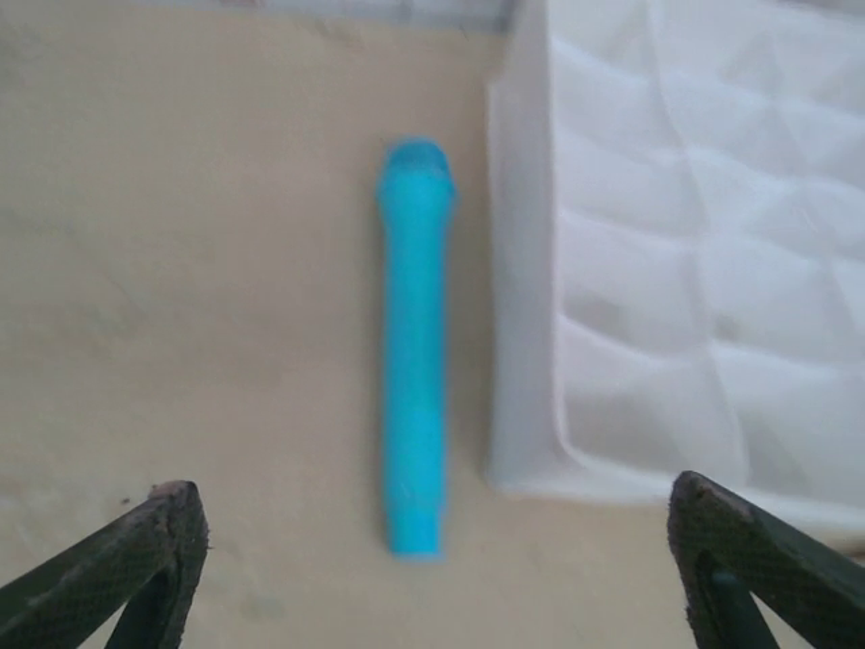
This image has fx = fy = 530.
[request] how long is the thing, the blue cylinder
(in millimeters)
[reply] 233
[request] How wide does the blue cylinder measure in millimeters?
[reply] 32
[request] Give an estimate of the distance between the white organizer at (677, 141) and the blue cylinder at (415, 188). (in millimeters)
[reply] 156
